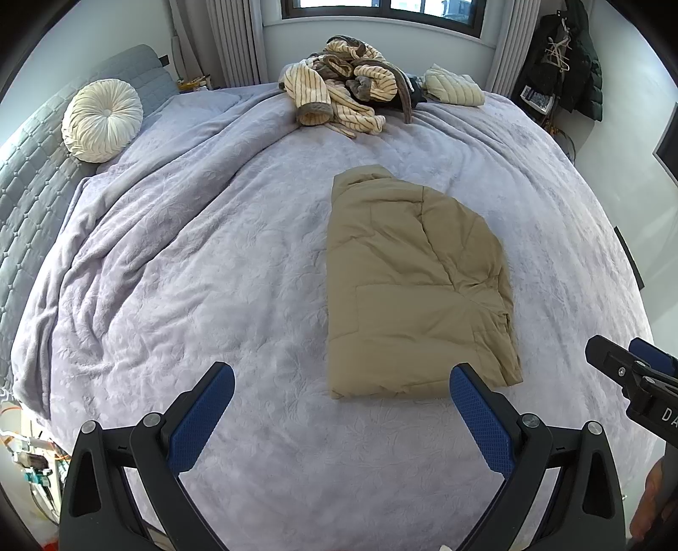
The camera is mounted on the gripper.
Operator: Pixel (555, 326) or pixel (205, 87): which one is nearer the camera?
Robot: Pixel (555, 326).
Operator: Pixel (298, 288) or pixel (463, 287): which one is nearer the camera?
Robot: Pixel (463, 287).
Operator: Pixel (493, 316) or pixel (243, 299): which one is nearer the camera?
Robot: Pixel (493, 316).
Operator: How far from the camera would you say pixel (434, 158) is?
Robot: 0.631 m.
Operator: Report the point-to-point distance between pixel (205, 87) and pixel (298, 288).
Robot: 1.420 m.
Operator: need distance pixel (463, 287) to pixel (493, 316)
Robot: 0.058 m.
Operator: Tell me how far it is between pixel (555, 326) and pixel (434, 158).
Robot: 0.525 m.
